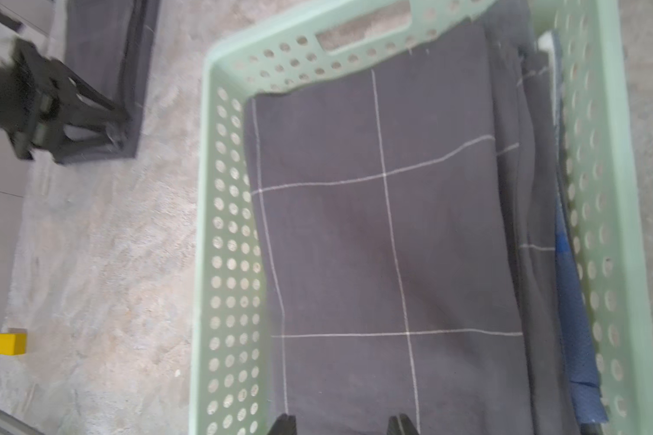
Question: Would the hand remain short of the blue cloth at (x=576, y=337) following a 3 cm forward move along its axis? Yes or no?
Answer: yes

Question: How much lateral travel brings the tool tip in line with the blue cloth?
Answer: 11.7 cm right

